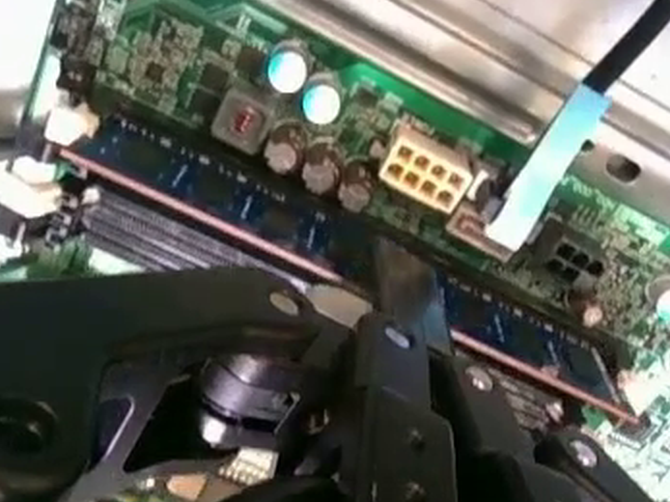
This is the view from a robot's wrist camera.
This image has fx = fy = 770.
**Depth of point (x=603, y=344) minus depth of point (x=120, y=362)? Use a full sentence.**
The camera's distance to point (x=603, y=344) is greater than its distance to point (x=120, y=362) by 10.2 cm.

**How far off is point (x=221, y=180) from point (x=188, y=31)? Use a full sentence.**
The actual distance between point (x=188, y=31) and point (x=221, y=180) is close to 3.3 cm.

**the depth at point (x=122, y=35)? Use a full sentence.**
The camera sees point (x=122, y=35) at a depth of 16.8 cm.

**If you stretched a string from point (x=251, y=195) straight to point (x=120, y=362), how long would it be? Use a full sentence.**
Measured in 3D, the distance from point (x=251, y=195) to point (x=120, y=362) is 8.2 cm.

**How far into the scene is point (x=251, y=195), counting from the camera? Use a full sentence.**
The camera sees point (x=251, y=195) at a depth of 16.4 cm.

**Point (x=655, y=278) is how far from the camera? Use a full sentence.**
The camera sees point (x=655, y=278) at a depth of 18.6 cm.

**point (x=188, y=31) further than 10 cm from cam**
yes

